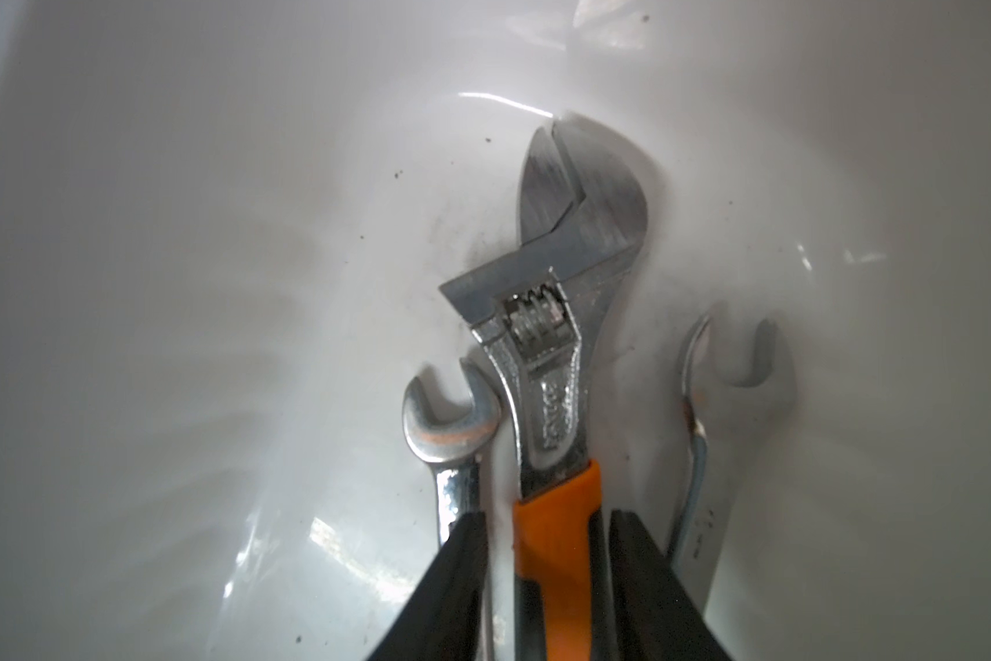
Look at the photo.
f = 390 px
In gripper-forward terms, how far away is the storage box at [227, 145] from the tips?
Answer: Around 48 millimeters
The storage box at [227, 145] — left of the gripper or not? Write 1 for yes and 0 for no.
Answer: 1
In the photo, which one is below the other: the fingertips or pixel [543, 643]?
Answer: Pixel [543, 643]
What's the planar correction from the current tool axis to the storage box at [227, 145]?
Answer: 85 millimeters to the left, 78 millimeters up
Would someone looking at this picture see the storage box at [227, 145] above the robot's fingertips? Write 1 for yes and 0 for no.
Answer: 1
